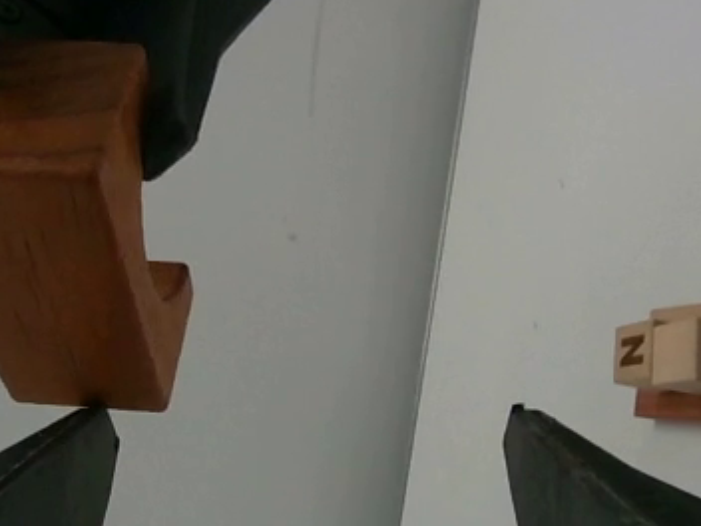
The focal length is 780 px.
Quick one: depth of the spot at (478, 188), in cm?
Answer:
Estimated at 72.7 centimetres.
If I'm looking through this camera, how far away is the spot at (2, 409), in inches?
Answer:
Maybe 27.6 inches.
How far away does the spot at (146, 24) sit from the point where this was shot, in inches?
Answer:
Its depth is about 5.6 inches.
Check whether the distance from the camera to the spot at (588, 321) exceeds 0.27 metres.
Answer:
Yes.
